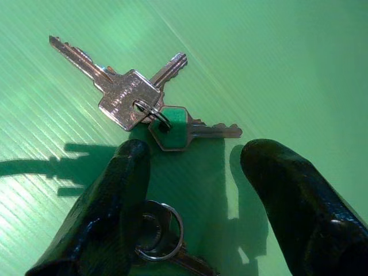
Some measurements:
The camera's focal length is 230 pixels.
Between the point at (232,148) and the point at (127,139), the one more in the foreground is the point at (127,139).
Between the point at (209,109) and the point at (313,206), the one lying at greater depth is the point at (209,109).
The straight-line distance between the point at (232,148) and the point at (122,60) is 77mm.
Of the point at (122,60) and the point at (12,201), the lower depth value goes to the point at (12,201).
